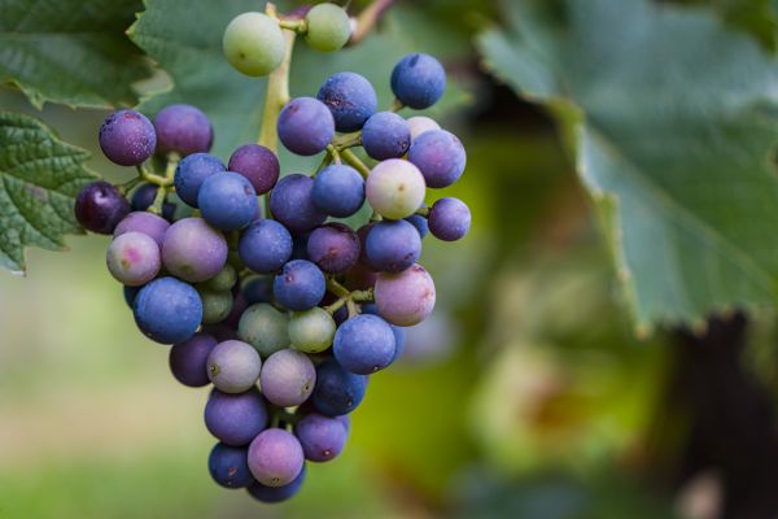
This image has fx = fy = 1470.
In camera coordinates, the unripe green grape at pixel x=253, y=44 has a depth of 313 mm.
The unripe green grape at pixel x=253, y=44 measures 13 mm across.
The width across the grape at pixel x=167, y=310 works out to 14 mm.
